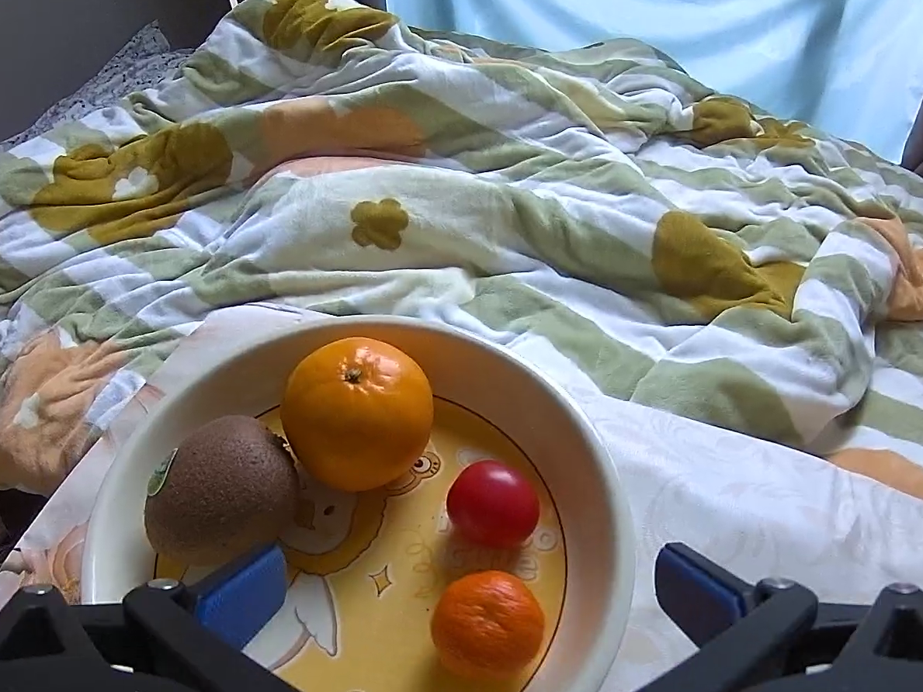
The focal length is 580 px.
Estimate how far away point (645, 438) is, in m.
0.25
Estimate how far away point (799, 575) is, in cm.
19.6
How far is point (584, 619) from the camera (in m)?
0.17
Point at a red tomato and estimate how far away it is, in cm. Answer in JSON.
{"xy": [494, 503], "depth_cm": 19.3}
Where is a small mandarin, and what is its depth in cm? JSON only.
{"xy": [488, 624], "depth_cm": 16.4}
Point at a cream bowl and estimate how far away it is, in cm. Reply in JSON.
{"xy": [607, 478], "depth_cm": 19.1}
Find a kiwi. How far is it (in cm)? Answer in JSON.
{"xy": [223, 486], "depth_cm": 18.2}
